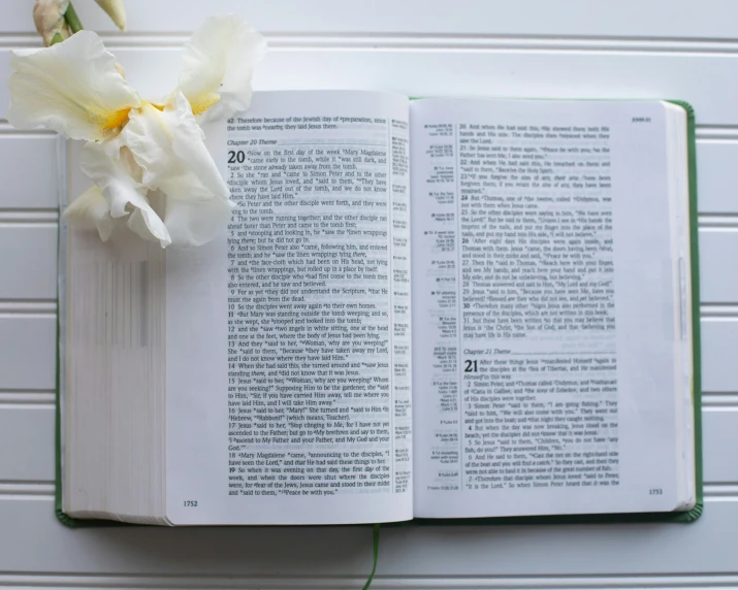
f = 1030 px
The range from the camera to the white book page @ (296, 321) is 525 mm.
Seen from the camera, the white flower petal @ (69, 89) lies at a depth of 498 mm.
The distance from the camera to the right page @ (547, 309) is 549 mm.
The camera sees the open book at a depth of 530 mm.
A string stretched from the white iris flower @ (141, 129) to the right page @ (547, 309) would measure 228 mm.
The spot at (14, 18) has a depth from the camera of 561 mm.
